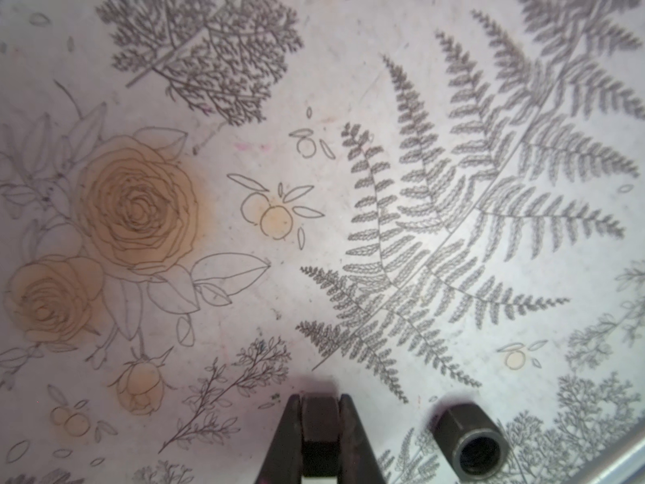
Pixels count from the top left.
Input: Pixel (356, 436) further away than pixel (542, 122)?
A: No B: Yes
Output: A
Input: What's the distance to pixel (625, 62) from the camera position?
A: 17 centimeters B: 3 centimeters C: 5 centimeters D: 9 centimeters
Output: D
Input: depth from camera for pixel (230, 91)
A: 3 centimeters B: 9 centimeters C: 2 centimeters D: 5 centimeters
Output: B
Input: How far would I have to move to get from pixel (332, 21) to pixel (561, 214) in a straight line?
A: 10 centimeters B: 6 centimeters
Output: A
